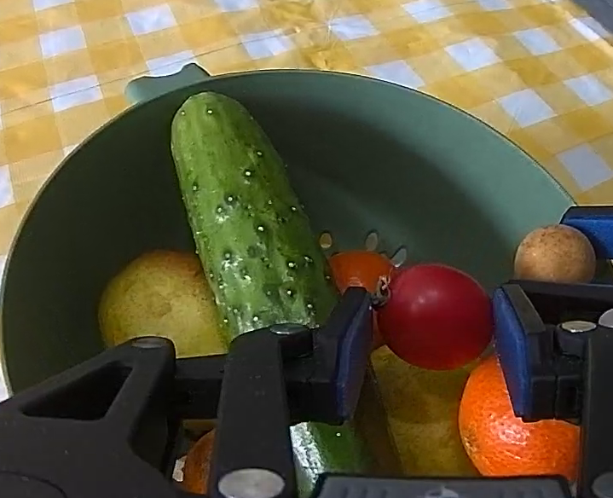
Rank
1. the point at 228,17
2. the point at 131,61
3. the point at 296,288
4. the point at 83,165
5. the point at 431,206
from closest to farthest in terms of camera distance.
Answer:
the point at 296,288, the point at 83,165, the point at 431,206, the point at 131,61, the point at 228,17

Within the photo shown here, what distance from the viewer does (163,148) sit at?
9.25 inches

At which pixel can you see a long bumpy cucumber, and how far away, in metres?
(251, 221), 0.185 metres

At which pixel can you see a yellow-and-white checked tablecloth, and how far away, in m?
(12, 25), 0.382 m

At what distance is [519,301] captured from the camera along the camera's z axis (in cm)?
12.9

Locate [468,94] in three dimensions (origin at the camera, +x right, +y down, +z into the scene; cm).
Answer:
(9.8, -9.4, 37.0)

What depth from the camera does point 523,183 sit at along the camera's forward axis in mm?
229

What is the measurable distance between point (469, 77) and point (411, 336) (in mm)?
274

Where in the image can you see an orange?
[515,421]

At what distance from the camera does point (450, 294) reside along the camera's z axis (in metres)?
0.150

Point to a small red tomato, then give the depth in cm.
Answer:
(438, 316), 14.9 cm

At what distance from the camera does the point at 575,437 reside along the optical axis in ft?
0.486

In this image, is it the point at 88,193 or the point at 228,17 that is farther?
the point at 228,17

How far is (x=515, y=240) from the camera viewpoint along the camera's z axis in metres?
0.237

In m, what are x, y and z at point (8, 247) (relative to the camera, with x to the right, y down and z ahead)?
(-0.144, 0.004, 0.281)

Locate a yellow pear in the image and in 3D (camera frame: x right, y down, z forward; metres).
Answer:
(157, 302), at (-0.049, 0.018, 0.204)

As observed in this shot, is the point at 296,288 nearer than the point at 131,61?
Yes

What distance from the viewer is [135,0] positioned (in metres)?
0.406

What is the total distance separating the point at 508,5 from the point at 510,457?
1.276 feet

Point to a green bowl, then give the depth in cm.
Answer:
(37, 263), 19.3 cm

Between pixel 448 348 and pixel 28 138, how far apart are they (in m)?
0.268

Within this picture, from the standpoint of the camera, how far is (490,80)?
37.9cm

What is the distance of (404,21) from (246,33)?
0.364 feet
